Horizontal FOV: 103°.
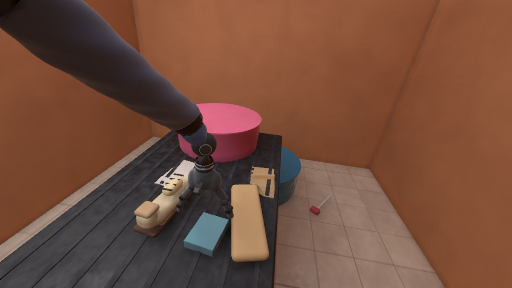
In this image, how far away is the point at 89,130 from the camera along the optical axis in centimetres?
196.3

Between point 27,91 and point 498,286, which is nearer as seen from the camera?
point 498,286

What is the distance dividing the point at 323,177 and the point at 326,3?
1.867m

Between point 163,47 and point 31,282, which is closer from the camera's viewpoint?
point 31,282

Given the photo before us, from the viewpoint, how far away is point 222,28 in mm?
2250

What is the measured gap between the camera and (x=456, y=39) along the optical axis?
5.413 feet

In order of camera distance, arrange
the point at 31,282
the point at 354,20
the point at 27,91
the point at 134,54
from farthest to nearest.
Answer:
the point at 354,20
the point at 27,91
the point at 31,282
the point at 134,54

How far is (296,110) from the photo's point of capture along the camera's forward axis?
254.5 cm

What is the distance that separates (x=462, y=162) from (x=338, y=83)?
4.333 feet

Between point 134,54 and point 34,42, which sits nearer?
point 34,42

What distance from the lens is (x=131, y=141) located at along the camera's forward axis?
8.427 feet

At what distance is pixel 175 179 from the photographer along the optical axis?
0.879 meters

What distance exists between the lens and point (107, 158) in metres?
2.229

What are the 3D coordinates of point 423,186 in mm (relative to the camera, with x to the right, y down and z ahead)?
(1453, 369, 1770)

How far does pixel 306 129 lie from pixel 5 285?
2.538m

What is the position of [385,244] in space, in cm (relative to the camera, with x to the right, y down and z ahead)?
(108.5, 84.2, 171.1)

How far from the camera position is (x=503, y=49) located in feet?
4.205

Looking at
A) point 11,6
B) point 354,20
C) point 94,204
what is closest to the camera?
point 11,6

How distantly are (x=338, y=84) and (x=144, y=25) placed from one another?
233.0cm

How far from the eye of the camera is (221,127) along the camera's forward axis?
119.4cm

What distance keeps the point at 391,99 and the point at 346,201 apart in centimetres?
128.0

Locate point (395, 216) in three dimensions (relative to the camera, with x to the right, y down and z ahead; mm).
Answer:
(1376, 715, 2014)

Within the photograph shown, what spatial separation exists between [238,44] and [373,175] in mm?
2321
